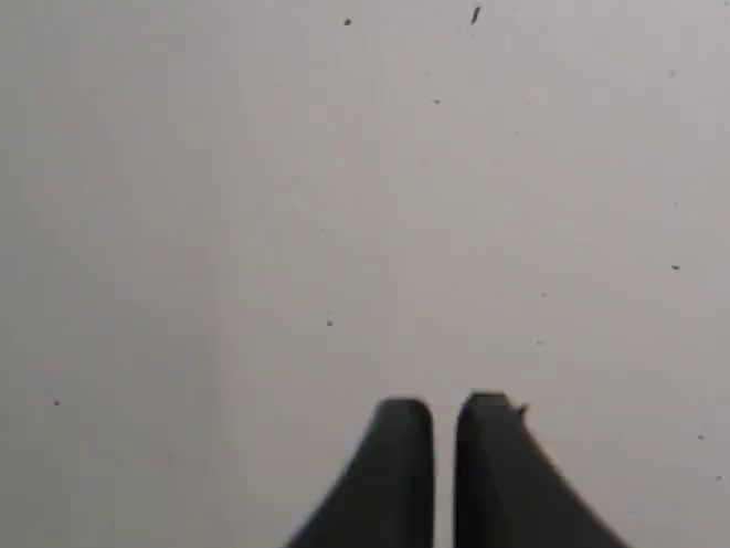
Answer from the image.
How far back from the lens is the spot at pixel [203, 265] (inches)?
Approximately 9.3 inches.
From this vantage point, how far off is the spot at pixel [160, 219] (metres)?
Roughly 0.235 metres.
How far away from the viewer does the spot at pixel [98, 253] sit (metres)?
Maybe 0.237 metres.
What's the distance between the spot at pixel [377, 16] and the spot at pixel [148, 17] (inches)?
Around 2.1 inches.
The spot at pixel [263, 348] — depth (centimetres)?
Close to 23.7 centimetres.
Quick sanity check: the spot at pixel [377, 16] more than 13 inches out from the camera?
Nope.
